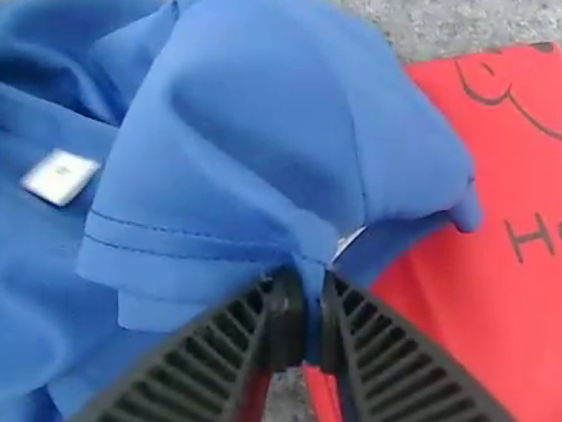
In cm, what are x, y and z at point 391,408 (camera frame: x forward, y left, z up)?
(9.4, -1.6, -2.8)

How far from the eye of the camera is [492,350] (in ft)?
0.72

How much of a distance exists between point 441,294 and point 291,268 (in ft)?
0.33

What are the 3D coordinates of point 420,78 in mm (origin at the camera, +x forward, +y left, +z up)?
(245, -53, 51)

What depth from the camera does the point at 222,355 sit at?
0.11m

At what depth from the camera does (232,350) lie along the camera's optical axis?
10.9 cm

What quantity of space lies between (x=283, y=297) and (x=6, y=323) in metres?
0.09

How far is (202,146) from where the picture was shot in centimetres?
13.7

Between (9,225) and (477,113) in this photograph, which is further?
(477,113)

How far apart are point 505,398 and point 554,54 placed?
139 millimetres

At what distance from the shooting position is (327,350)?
12.0 centimetres

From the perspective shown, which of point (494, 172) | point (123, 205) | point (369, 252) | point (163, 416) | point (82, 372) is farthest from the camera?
point (494, 172)

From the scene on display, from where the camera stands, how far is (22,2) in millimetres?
212

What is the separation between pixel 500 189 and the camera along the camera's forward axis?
23.6cm

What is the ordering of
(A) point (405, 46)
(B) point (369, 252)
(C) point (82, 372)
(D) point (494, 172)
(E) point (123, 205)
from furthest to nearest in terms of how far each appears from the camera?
(A) point (405, 46) > (D) point (494, 172) > (B) point (369, 252) > (C) point (82, 372) > (E) point (123, 205)

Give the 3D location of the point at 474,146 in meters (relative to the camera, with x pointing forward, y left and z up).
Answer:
(0.239, -0.073, 0.024)

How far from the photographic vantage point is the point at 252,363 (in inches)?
4.31

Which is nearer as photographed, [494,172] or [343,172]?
[343,172]

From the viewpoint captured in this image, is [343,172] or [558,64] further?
[558,64]

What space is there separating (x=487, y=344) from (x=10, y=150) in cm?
16.4

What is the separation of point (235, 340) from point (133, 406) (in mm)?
24

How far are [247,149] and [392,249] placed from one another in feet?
0.27

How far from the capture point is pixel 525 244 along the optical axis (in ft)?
0.76
